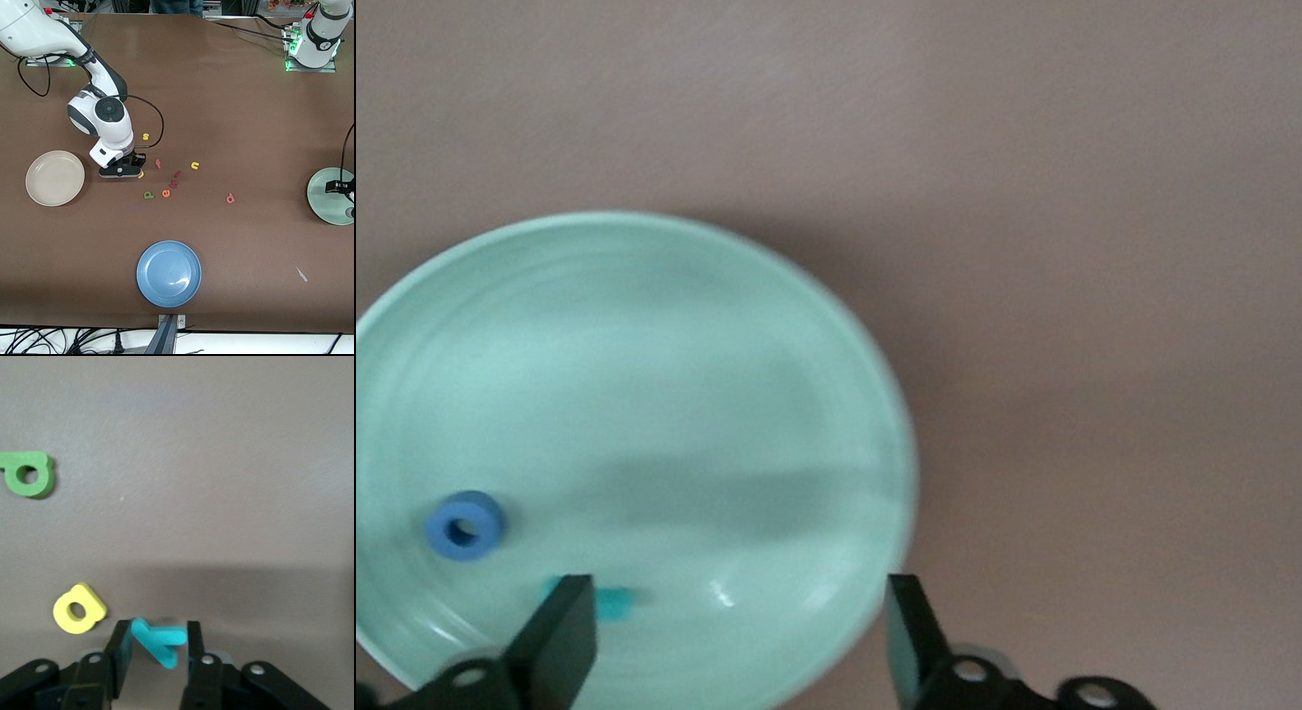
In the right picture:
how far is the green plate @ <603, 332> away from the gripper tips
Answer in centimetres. approx. 10 cm
